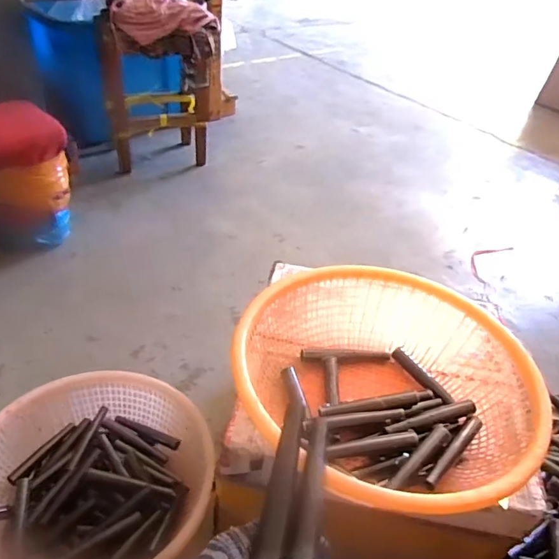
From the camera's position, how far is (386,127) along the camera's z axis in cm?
236.0

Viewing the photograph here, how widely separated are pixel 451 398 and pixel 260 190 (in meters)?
1.220

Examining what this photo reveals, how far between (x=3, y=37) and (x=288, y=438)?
1528mm

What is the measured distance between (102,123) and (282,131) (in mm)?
755

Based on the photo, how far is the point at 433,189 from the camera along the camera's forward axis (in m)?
1.906

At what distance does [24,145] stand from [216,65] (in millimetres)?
1032

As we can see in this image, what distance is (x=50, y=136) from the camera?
48.19 inches

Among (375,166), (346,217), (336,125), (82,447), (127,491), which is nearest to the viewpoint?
(127,491)

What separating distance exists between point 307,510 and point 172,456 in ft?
1.969

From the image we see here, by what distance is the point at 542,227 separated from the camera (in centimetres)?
186.5

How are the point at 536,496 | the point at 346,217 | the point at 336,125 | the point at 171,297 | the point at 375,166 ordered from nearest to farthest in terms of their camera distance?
the point at 536,496, the point at 171,297, the point at 346,217, the point at 375,166, the point at 336,125

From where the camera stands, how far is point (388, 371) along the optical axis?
0.756m

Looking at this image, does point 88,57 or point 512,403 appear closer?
point 512,403

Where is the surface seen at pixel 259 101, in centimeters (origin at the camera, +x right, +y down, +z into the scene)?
(-10.2, -83.9, 238.3)

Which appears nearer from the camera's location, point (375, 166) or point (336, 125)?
point (375, 166)

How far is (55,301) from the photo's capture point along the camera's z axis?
1205mm

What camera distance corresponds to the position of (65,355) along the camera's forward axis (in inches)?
43.11

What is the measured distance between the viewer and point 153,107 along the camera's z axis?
5.518 feet

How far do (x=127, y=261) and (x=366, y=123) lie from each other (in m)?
1.482

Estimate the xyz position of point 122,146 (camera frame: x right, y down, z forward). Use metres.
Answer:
(-0.524, -0.432, 1.624)

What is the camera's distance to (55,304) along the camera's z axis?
119.6cm

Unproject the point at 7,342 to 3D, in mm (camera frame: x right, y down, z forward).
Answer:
(-645, 152, 1094)

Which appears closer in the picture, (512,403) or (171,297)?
(512,403)
